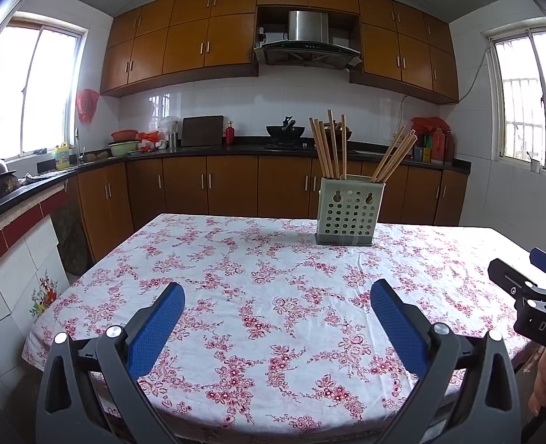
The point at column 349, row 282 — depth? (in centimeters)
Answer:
The depth is 34 centimeters.
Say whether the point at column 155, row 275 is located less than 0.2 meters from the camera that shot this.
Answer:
Nope
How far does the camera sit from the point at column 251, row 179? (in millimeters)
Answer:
It's roughly 1595 millimeters from the lens.
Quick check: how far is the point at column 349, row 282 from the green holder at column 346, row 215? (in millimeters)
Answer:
156 millimeters or so.
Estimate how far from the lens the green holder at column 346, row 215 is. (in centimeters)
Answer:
Its depth is about 45 centimeters.
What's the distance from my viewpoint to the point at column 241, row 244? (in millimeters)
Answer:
Roughly 463 millimeters.
